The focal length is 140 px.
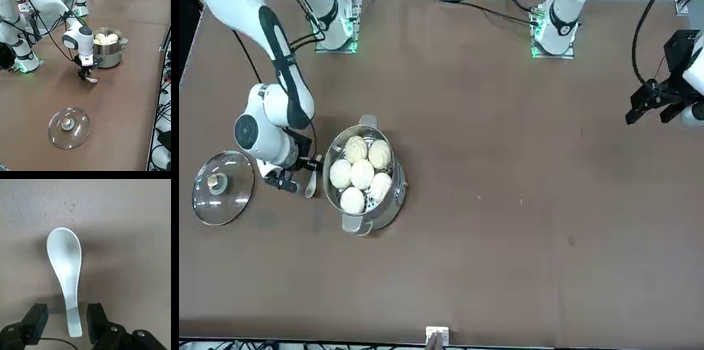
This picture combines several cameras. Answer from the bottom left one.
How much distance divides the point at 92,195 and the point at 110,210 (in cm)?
2.5

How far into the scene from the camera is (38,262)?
160 mm

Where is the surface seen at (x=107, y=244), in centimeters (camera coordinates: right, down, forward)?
(2.4, -2.3, 15.9)

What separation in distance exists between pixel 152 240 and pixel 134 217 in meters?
0.034

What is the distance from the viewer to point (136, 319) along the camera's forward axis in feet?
0.613

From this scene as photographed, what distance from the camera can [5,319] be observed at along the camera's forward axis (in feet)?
0.581

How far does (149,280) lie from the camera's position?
17.3 cm

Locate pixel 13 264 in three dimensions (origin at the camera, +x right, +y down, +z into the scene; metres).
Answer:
(-0.085, 0.001, 0.159)

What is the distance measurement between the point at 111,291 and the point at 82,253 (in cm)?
6.0

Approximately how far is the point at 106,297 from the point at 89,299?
2.2 centimetres

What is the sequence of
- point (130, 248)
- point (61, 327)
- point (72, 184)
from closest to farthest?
point (72, 184) → point (130, 248) → point (61, 327)

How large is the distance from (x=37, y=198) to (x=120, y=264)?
0.386 feet

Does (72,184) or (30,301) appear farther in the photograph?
(30,301)

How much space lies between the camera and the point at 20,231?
0.150m

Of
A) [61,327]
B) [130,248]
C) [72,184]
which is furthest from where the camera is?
[61,327]

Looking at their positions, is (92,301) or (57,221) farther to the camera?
(92,301)

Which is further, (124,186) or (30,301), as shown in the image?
(30,301)

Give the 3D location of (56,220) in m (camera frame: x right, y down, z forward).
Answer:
(-0.031, -0.048, 0.149)

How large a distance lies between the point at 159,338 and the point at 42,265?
0.188 m

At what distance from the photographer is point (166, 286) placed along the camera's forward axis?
17.7 cm

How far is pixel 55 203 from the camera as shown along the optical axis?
0.474 ft

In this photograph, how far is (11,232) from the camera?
149 mm

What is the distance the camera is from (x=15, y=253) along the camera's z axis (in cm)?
15.5
